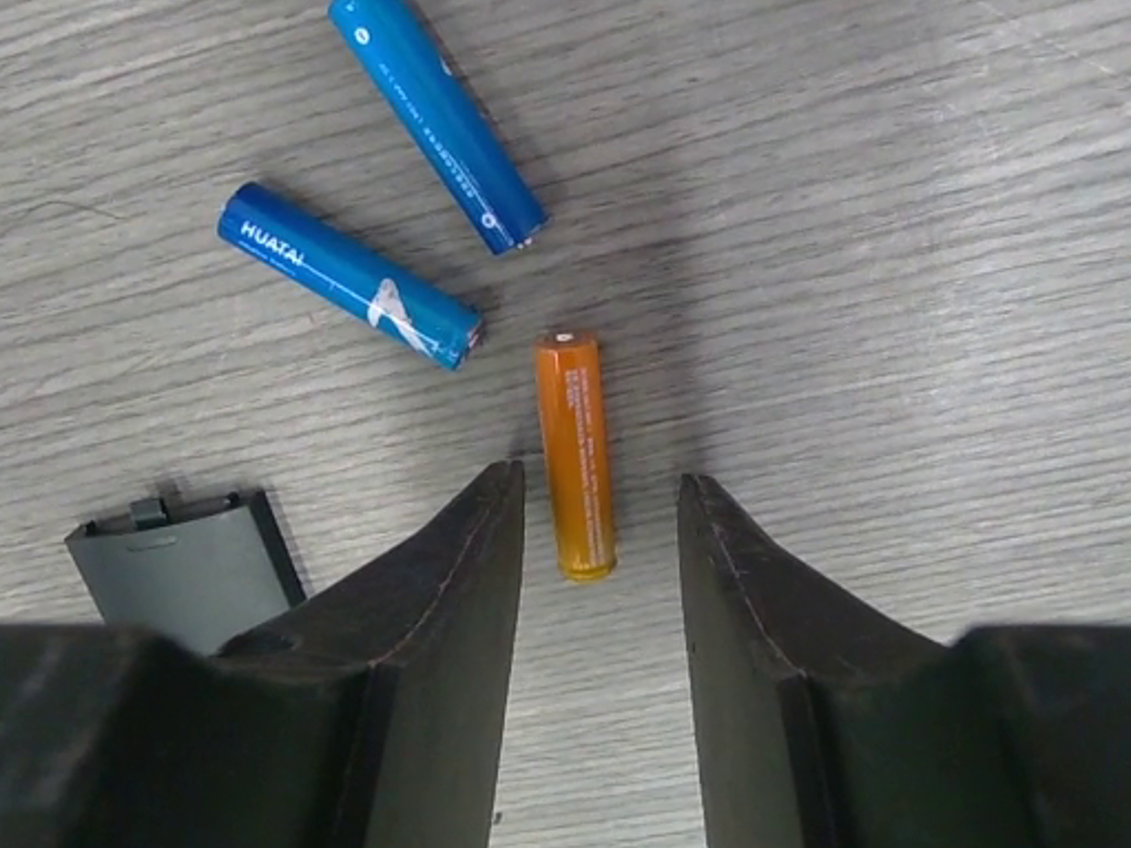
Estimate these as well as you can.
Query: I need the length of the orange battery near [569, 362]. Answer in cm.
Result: 4.3 cm.
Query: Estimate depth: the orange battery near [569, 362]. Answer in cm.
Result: 13.6 cm.
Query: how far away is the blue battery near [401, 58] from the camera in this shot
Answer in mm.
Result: 122 mm.
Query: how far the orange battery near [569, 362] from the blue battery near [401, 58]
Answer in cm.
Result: 5.0 cm.
